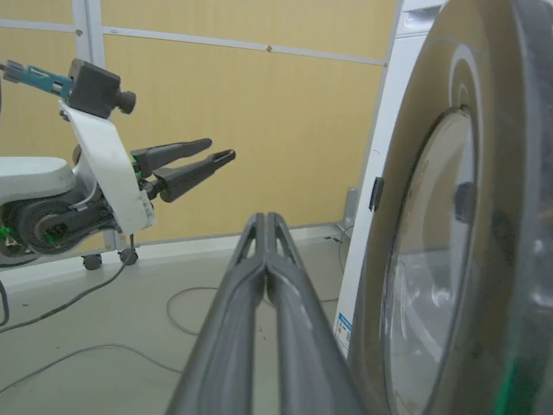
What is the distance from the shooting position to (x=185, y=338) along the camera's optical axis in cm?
75.2

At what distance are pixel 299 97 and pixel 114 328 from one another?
0.956m

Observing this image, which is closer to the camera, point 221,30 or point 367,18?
point 221,30

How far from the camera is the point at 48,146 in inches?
30.62

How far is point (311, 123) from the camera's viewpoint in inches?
43.86

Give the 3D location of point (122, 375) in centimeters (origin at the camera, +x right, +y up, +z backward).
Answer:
(-35.6, -39.1, -63.0)

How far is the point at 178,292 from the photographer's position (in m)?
0.909

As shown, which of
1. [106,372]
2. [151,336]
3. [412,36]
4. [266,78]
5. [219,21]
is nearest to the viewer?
[412,36]

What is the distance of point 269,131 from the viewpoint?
104.9cm

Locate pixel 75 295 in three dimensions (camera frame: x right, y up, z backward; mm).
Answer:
(-626, -276, -837)

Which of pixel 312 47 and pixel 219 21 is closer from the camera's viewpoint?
pixel 219 21

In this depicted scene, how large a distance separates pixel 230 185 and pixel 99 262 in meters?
0.537

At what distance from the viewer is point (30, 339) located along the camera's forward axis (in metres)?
0.677

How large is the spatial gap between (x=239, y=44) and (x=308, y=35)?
25.8 cm

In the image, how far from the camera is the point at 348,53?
42.29 inches

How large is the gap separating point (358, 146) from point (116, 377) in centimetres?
117.4

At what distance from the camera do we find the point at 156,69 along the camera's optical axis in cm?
81.7
